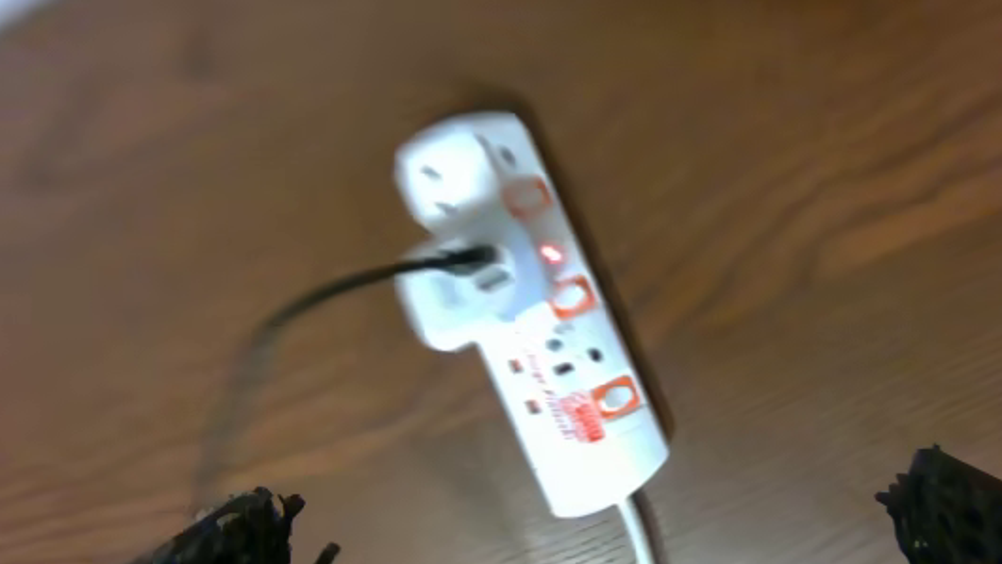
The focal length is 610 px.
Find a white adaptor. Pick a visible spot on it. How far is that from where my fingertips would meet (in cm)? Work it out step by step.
Where the fingertips would meet: pixel (568, 523), depth: about 9.5 cm
White adaptor: pixel (523, 308), depth: about 28.2 cm
Forward = object depth - fingertip depth = 28.2 - 9.5 = 18.7 cm
Right of the fingertips: about -2.1 cm
Down from the fingertips: about -3.0 cm
Total distance = sqrt(forward^2 + right^2 + down^2) = sqrt(18.7^2 + (-2.1)^2 + (-3.0)^2) = 19.1 cm
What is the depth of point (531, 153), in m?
0.31
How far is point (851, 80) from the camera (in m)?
0.31
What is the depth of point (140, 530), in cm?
37.8
